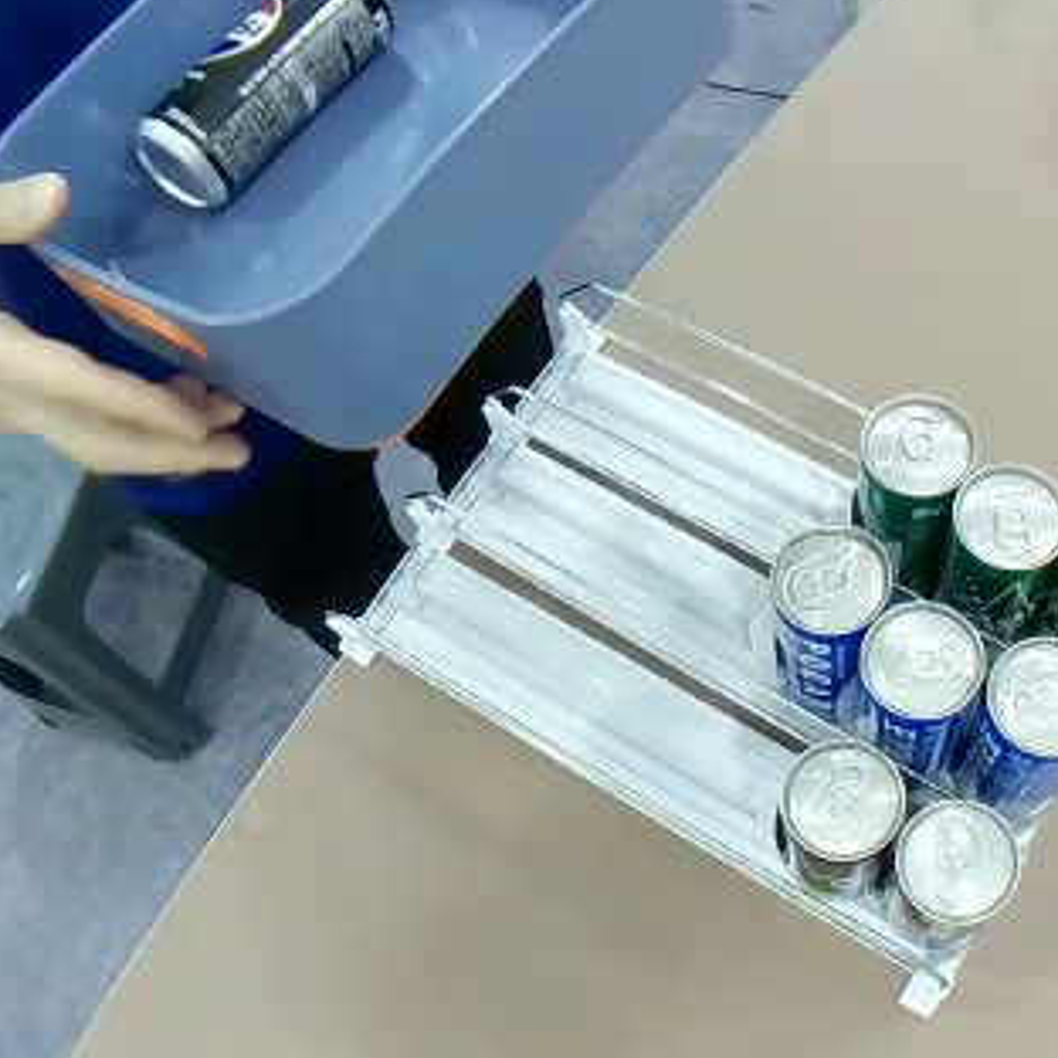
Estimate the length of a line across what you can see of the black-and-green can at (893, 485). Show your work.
Real size ≈ 4.2 cm
Edge pixels: (860, 476), (951, 502)
Size in pixels = √((951 − 860)² + (502 − 476)²) = 95 px
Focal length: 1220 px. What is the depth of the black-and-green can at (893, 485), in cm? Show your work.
Depth = focal length × real size / size in pixels = 1220 × 4.2 / 95 = 53.9 cm
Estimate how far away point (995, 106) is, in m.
0.747
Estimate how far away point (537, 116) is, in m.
0.384
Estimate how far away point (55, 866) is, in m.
1.604
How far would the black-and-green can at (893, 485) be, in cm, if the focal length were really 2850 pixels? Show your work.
Depth = focal length × real size / size in pixels = 2850 × 4.2 / 95 = 126.0 cm
